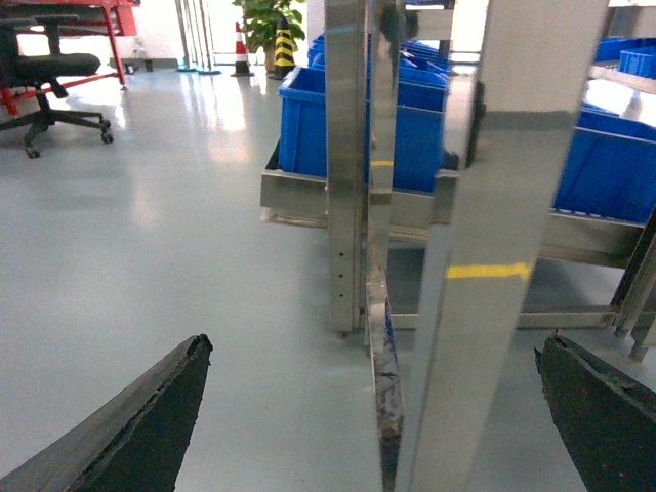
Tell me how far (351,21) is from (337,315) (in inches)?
21.78

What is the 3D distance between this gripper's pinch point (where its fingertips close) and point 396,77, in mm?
573

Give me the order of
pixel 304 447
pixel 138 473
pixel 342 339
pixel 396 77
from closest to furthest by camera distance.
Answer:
pixel 138 473 → pixel 396 77 → pixel 304 447 → pixel 342 339

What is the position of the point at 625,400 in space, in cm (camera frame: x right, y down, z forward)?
(5.3, 2.6, 7.4)

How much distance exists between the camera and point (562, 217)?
2.753ft

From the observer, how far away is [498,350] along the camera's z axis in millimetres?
188

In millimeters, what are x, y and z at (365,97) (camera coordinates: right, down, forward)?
(50, -254, 660)

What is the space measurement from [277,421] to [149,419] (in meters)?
0.730

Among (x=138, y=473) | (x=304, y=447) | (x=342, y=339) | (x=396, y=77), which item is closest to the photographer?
(x=138, y=473)

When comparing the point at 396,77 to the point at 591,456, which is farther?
the point at 396,77

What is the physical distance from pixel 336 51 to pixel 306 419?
2.064 ft

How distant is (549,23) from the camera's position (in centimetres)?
13.0

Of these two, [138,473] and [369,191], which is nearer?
[138,473]

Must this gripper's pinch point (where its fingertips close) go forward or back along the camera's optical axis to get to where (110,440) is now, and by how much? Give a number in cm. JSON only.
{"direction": "back", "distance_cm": 3.3}

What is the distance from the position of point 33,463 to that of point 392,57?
2.031ft

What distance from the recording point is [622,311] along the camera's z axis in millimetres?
889

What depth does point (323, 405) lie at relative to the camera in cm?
78.1

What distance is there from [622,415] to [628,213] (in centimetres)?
103.2

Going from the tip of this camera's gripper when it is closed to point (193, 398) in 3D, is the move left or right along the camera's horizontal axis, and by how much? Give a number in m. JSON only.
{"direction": "left", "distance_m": 0.041}

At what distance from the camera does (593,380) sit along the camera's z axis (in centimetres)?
8.0

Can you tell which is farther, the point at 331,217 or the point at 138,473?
the point at 331,217

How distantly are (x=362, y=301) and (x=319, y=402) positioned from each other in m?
0.225

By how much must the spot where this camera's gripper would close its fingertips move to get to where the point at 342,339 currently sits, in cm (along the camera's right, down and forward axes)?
(1.1, 16.9, 83.0)

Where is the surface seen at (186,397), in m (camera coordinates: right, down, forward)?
(-0.032, 0.031, 0.090)

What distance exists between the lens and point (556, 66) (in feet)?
0.441

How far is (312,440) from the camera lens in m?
0.719

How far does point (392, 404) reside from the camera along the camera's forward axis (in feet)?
1.826
